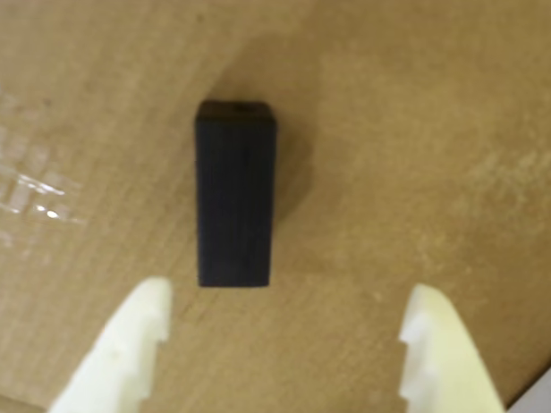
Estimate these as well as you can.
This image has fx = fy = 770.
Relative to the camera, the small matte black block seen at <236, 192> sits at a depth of 170 millimeters.
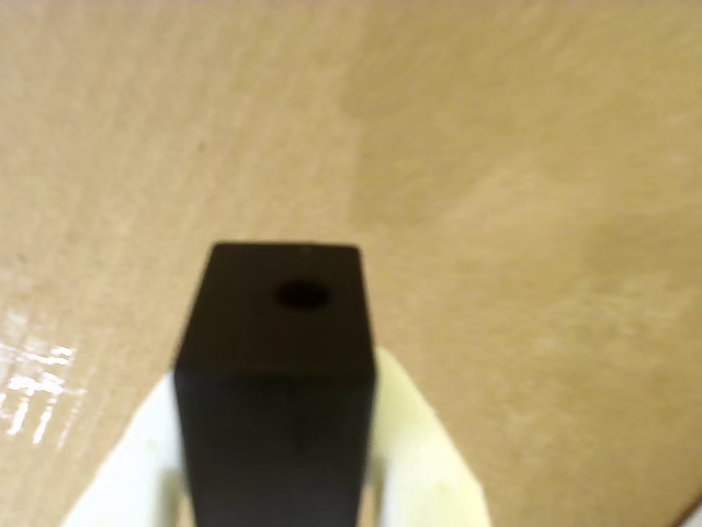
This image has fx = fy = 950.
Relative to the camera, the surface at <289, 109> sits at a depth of 173 millimeters.
